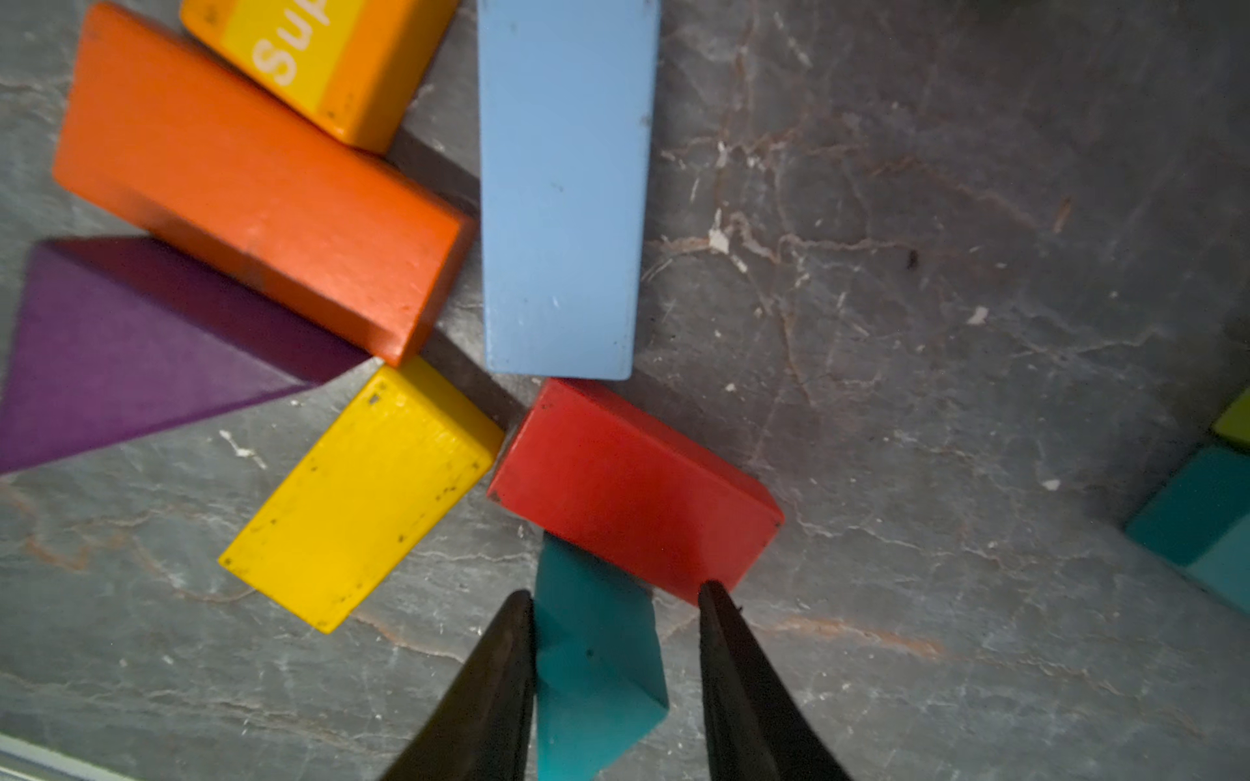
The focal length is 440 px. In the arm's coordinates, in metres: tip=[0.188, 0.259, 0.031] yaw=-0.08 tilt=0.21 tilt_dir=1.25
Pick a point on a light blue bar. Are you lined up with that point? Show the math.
Light blue bar: at (565, 189)
Where the gripper would land: (617, 627)
Error right in the picture ≈ -0.011 m
Error up in the picture ≈ 0.082 m
Picture right, in the arm's axes = (cos(yaw), sin(yaw)) = (cos(-0.08), sin(-0.08)) = (0.997, -0.080)
Picture up, in the arm's axes = (-sin(yaw), cos(yaw)) = (0.080, 0.997)
Move = error right × picture right + error up × picture up = -0.011 × (0.997, -0.080) + 0.082 × (0.080, 0.997) = (-0.004, 0.083) m
New position = tip + move = (0.188, 0.259) + (-0.004, 0.083) = (0.184, 0.342) m
Distance to move = √((-0.004)² + 0.083²) = 0.083 m
Lined up (within 0.02 m)? 0.083 ≥ 0.02, so no
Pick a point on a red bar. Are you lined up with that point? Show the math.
Red bar: at (629, 487)
Where the gripper would land: (617, 627)
Error right in the picture ≈ 0.002 m
Error up in the picture ≈ 0.028 m
Picture right, in the arm's axes = (cos(yaw), sin(yaw)) = (cos(-0.08), sin(-0.08)) = (0.997, -0.080)
Picture up, in the arm's axes = (-sin(yaw), cos(yaw)) = (0.080, 0.997)
Move = error right × picture right + error up × picture up = 0.002 × (0.997, -0.080) + 0.028 × (0.080, 0.997) = (0.004, 0.028) m
New position = tip + move = (0.188, 0.259) + (0.004, 0.028) = (0.192, 0.287) m
Distance to move = √(0.004² + 0.028²) = 0.028 m
Lined up (within 0.02 m)? 0.028 ≥ 0.02, so no
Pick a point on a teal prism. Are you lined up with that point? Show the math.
Teal prism: at (594, 662)
Where the gripper would land: (617, 627)
Error right in the picture ≈ -0.005 m
Error up in the picture ≈ 0.003 m
Picture right, in the arm's axes = (cos(yaw), sin(yaw)) = (cos(-0.08), sin(-0.08)) = (0.997, -0.080)
Picture up, in the arm's axes = (-sin(yaw), cos(yaw)) = (0.080, 0.997)
Move = error right × picture right + error up × picture up = -0.005 × (0.997, -0.080) + 0.003 × (0.080, 0.997) = (-0.005, 0.003) m
New position = tip + move = (0.188, 0.259) + (-0.005, 0.003) = (0.183, 0.262) m
Distance to move = √((-0.005)² + 0.003²) = 0.006 m
Lined up (within 0.02 m)? 0.006 < 0.02, so yes
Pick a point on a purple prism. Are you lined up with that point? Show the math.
Purple prism: at (135, 345)
Where the gripper would land: (617, 627)
Error right in the picture ≈ -0.075 m
Error up in the picture ≈ 0.059 m
Picture right, in the arm's axes = (cos(yaw), sin(yaw)) = (cos(-0.08), sin(-0.08)) = (0.997, -0.080)
Picture up, in the arm's axes = (-sin(yaw), cos(yaw)) = (0.080, 0.997)
Move = error right × picture right + error up × picture up = -0.075 × (0.997, -0.080) + 0.059 × (0.080, 0.997) = (-0.070, 0.065) m
New position = tip + move = (0.188, 0.259) + (-0.070, 0.065) = (0.118, 0.324) m
Distance to move = √((-0.070)² + 0.065²) = 0.096 m
Lined up (within 0.02 m)? 0.096 ≥ 0.02, so no
